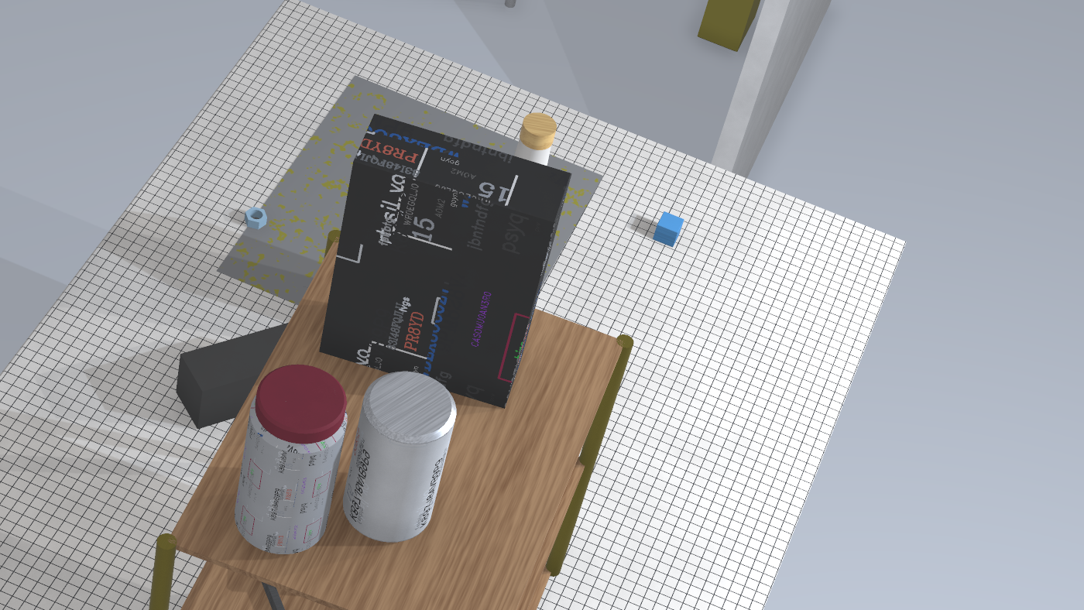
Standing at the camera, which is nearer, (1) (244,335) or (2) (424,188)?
(2) (424,188)

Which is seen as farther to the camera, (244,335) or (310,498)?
(244,335)

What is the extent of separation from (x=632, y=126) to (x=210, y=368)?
6.168 ft

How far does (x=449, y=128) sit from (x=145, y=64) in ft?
4.731

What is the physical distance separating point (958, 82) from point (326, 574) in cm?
269.3

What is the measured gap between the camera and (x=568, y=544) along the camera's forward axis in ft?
6.954

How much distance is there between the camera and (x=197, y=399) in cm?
216.6

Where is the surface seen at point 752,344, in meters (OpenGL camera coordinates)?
(0.210, -0.040, -2.389)

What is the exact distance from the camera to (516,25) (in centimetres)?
407.8

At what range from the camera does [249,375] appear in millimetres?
2171

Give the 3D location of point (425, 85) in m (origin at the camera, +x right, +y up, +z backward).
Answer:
(-0.124, 0.234, -2.558)

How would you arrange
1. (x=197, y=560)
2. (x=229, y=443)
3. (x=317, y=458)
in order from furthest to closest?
(x=197, y=560) → (x=229, y=443) → (x=317, y=458)

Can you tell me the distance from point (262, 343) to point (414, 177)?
20.88 inches

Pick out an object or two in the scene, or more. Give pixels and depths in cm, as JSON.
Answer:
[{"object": "nut", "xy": [255, 214], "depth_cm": 237.6}, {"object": "jar", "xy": [290, 459], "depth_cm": 163.9}]

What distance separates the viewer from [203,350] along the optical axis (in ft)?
7.153

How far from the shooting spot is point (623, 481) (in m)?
2.238

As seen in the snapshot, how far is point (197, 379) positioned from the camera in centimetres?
215.6

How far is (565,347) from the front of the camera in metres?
1.913
